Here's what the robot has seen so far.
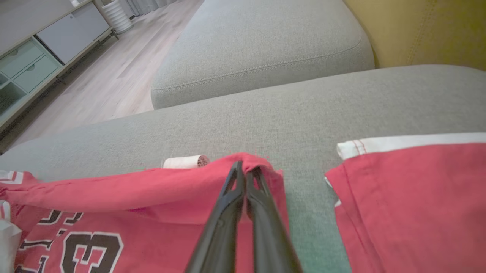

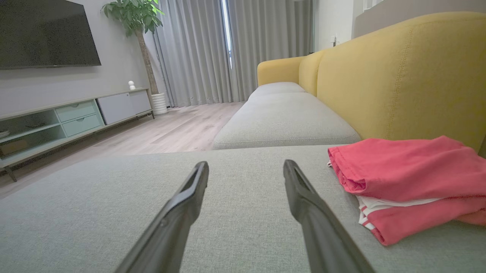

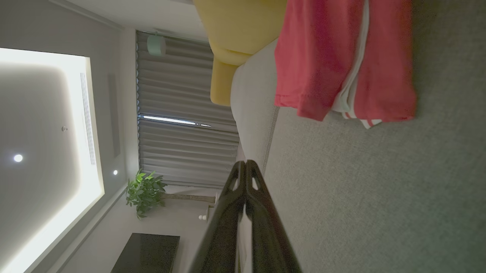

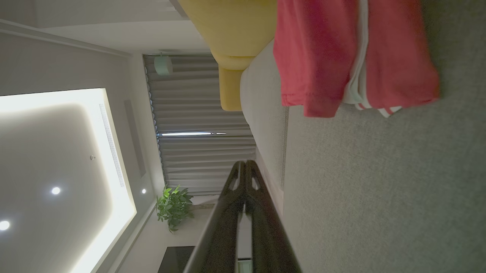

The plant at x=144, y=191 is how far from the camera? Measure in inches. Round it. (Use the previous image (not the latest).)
About 124 inches
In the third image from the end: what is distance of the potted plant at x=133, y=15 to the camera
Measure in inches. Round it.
About 104 inches
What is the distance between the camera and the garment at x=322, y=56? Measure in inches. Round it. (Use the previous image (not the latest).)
About 5 inches
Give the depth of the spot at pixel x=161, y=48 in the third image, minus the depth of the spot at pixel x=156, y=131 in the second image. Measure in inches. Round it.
19 inches
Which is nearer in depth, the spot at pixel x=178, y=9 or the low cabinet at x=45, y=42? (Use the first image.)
The low cabinet at x=45, y=42
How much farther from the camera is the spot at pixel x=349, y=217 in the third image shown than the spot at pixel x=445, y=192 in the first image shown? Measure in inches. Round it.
2 inches
